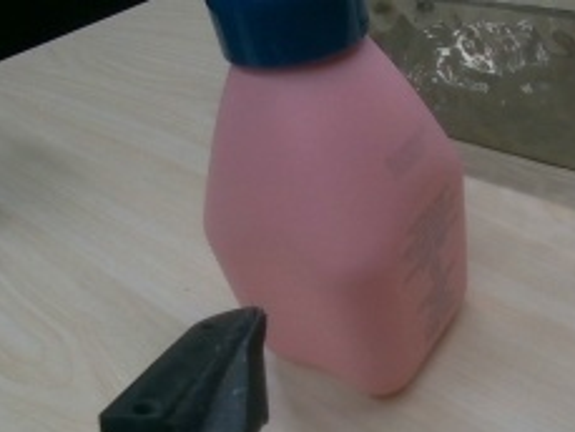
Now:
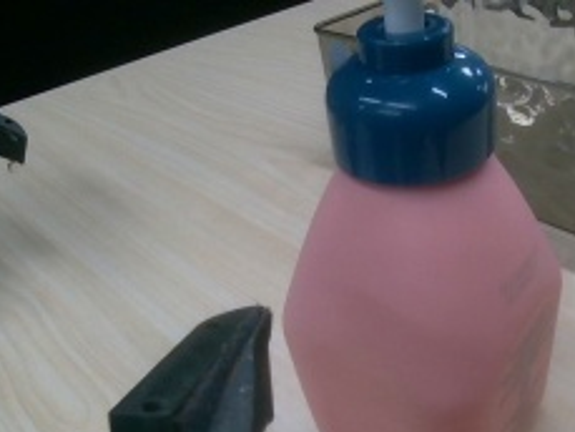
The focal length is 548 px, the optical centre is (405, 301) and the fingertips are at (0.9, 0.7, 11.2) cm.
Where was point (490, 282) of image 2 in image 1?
[377, 156]
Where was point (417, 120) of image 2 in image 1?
[285, 2]
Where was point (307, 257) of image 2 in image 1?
[216, 154]
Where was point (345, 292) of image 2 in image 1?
[248, 179]
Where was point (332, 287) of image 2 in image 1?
[238, 177]
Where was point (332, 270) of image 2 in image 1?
[236, 160]
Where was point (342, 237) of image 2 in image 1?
[240, 127]
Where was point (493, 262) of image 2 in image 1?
[377, 137]
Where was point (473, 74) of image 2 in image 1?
out of view
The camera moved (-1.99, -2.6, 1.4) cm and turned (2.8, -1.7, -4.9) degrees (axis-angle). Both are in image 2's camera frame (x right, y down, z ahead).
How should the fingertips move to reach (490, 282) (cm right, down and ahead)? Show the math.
In image 1: (377, 156)
Lens distortion: small
With the camera's turn undone = (377, 156) rotated by (-2.8, 1.7, 4.9) degrees = (405, 183)
Disparity in y = 183 − 282 = -99 px
Pixels from centre = 183 − 301 = -118 px
Depth = (focal length × move down − pixels from centre × move ahead) ÷ disparity = (548 × (-2.6) − (-118) × 1.4) ÷ (-99) = (-1424.8 − (-165.2)) ÷ (-99) = -1259.6 ÷ (-99) = 12.7 cm
Right of the camera = (x − centre x) × depth ÷ focal length = (490 − 405) × 12.7 ÷ 548 = 2.0 cm
Down from the camera = (y − centre y) × depth ÷ focal length = (282 − 301) × 12.7 ÷ 548 = -0.4 cm
From the fingertips = (right, down, depth) − fingertips = (2.0, -0.4, 12.7) − (0.9, 0.7, 11.2) = (1.1, -1.1, 1.5) cm
Between the fingers? no
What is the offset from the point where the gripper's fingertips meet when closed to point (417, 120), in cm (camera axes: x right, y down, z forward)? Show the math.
In image 1: (285, 2)
Lens distortion: small
With the camera's turn undone = (285, 2) rotated by (-2.8, 1.7, 4.9) degrees = (329, 29)
Disparity in y = 29 − 120 = -91 px
Pixels from centre = 29 − 301 = -272 px
Depth = (focal length × move down − pixels from centre × move ahead) ÷ disparity = (548 × (-2.6) − (-272) × 1.4) ÷ (-91) = (-1424.8 − (-380.8)) ÷ (-91) = -1044 ÷ (-91) = 11.5 cm
Right of the camera = (x − centre x) × depth ÷ focal length = (417 − 405) × 11.5 ÷ 548 = 0.3 cm
Down from the camera = (y − centre y) × depth ÷ focal length = (120 − 301) × 11.5 ÷ 548 = -3.8 cm
From the fingertips = (right, down, depth) − fingertips = (0.3, -3.8, 11.5) − (0.9, 0.7, 11.2) = (-0.6, -4.5, 0.3) cm
Between the fingers? no
